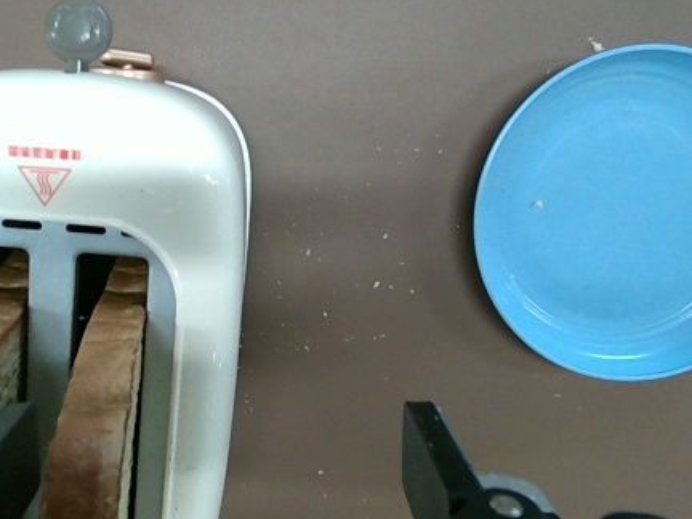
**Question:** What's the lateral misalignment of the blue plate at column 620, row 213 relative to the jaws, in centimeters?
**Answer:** right by 22.8

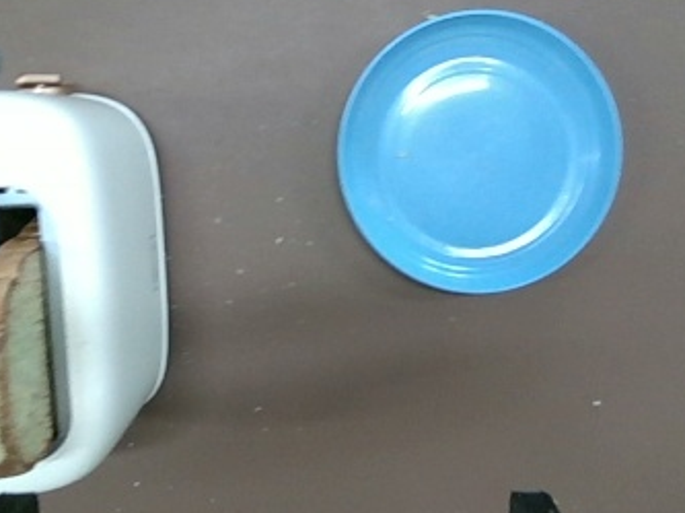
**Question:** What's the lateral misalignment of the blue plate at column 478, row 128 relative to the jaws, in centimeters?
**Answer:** right by 11.7

